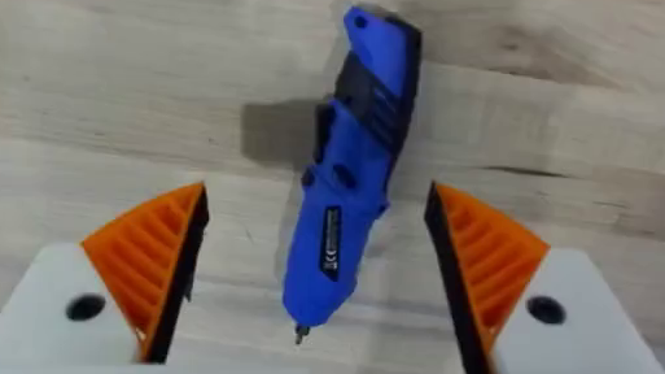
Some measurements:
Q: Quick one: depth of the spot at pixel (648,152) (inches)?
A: 12.1in
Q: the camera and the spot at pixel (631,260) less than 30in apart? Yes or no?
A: yes
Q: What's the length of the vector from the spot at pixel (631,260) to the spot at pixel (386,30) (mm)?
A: 240mm
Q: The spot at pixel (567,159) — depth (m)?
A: 0.309m
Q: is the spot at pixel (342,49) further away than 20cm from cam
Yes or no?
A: yes
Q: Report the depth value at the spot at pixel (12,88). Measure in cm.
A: 30.1cm
